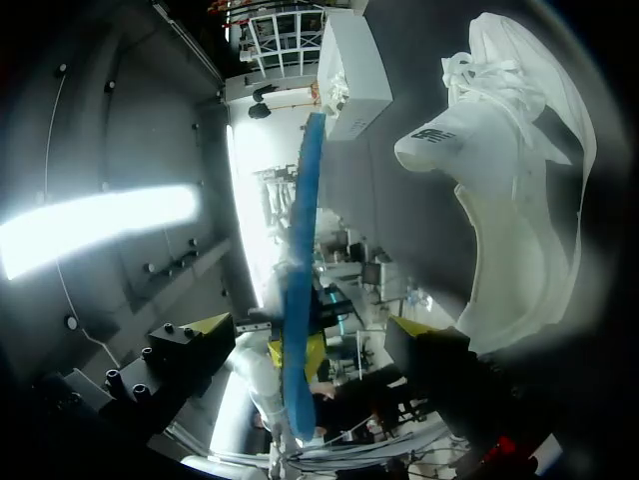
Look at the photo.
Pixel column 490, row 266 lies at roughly 12.4 centimeters from the camera.
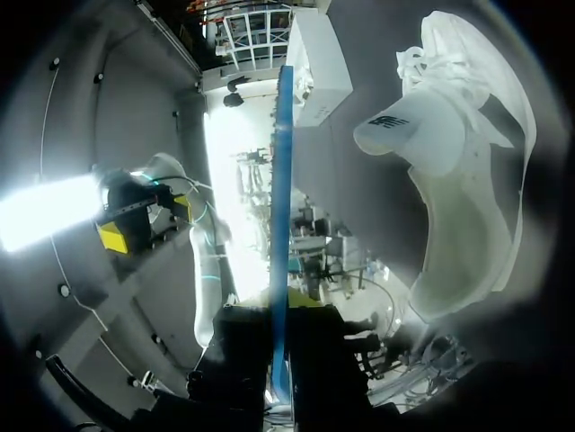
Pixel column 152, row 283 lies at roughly 225.5 centimeters from the camera.
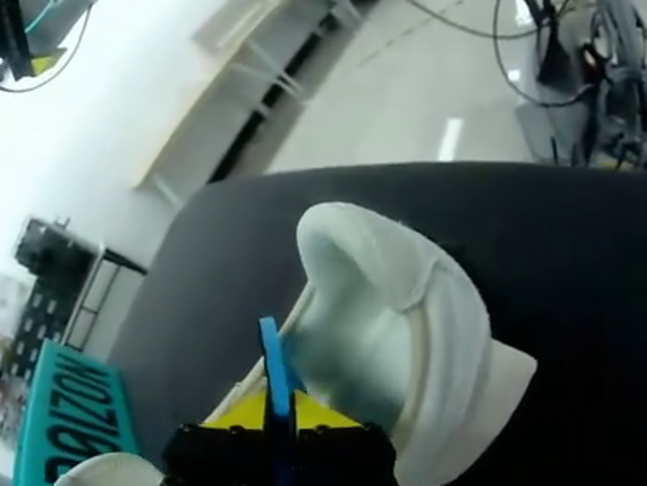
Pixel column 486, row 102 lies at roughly 129.5 centimeters from the camera.
